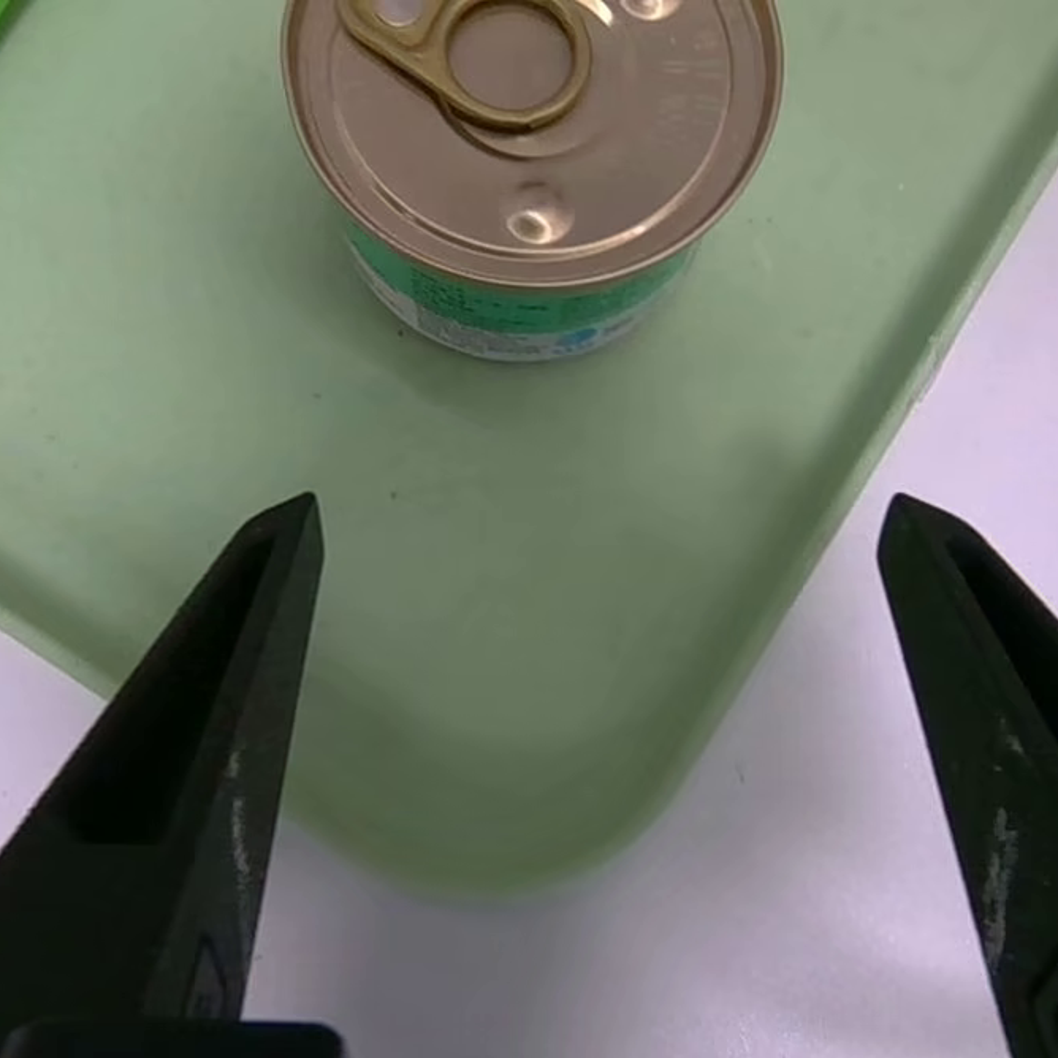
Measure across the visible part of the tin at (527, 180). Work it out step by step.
Real span ≈ 5.2 cm
Endpoints: (323, 180), (746, 180)
Apparent span = 746 - 323 = 423 px
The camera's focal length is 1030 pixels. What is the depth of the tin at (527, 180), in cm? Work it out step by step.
Distance from the camera = focal length · real span / apparent span = 1030 · 5.2 / 423 = 12.7 cm
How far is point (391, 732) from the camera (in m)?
0.163
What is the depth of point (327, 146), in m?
0.125
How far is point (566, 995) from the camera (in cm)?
16.0
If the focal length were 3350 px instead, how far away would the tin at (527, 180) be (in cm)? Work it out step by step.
Distance from the camera = focal length · real span / apparent span = 3350 · 5.2 / 423 = 41.2 cm
